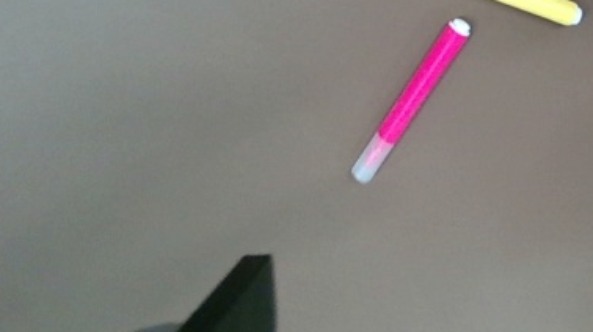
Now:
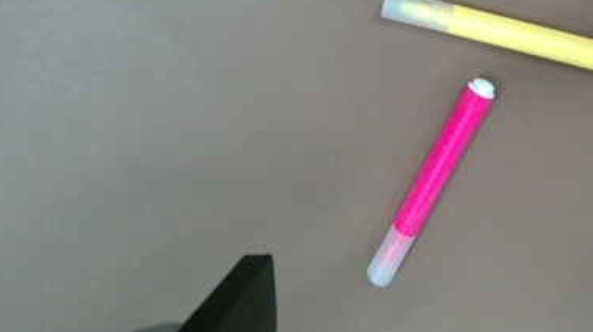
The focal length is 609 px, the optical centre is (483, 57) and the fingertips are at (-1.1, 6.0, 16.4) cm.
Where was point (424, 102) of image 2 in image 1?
[411, 34]
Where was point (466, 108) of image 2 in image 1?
[446, 42]
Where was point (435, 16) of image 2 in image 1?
out of view
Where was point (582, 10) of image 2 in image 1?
out of view
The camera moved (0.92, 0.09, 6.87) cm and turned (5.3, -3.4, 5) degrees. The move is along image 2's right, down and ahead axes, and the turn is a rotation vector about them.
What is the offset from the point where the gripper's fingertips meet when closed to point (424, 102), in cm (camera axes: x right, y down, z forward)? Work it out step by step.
Match in image 1: (411, 34)
Lens distortion: small
With the camera's turn undone = (411, 34) rotated by (-5.3, 3.4, -5) degrees = (448, 95)
Disparity in x = 448 - 424 = 24 px
Pixels from centre = 448 - 483 = -35 px
Depth = (focal length × move right - pixels from centre × move ahead) / disparity = (609 × 0.92 - (-35) × 6.87) / 24 = (560.28 - (-240.45)) / 24 = 800.73 / 24 = 33.4 cm
Right of the camera = (x - centre x) × depth / focal length = (424 - 483) × 33.4 / 609 = -3.2 cm
Down from the camera = (y - centre y) × depth / focal length = (102 - 57) × 33.4 / 609 = 2.5 cm
From the fingertips = (right, down, depth) - fingertips = (-3.2, 2.5, 33.4) - (-1.1, 6.0, 16.4) = (-2.1, -3.5, 17.0) cm
Is that point where the fingertips would close? no
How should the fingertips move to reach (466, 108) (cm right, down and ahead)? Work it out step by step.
Match in image 1: (446, 42)
Lens distortion: small
With the camera's turn undone = (446, 42) rotated by (-5.3, 3.4, -5) degrees = (483, 100)
Disparity in x = 483 - 466 = 17 px
Pixels from centre = 483 - 483 = 0 px
Depth = (focal length × move right - pixels from centre × move ahead) / disparity = (609 × 0.92 - 0 × 6.87) / 17 = (560.28 - 0) / 17 = 560.28 / 17 = 33.0 cm
Right of the camera = (x - centre x) × depth / focal length = (466 - 483) × 33.0 / 609 = -0.9 cm
Down from the camera = (y - centre y) × depth / focal length = (108 - 57) × 33.0 / 609 = 2.8 cm
From the fingertips = (right, down, depth) - fingertips = (-0.9, 2.8, 33.0) - (-1.1, 6.0, 16.4) = (0.2, -3.2, 16.6) cm
Is that point where the fingertips would close? no
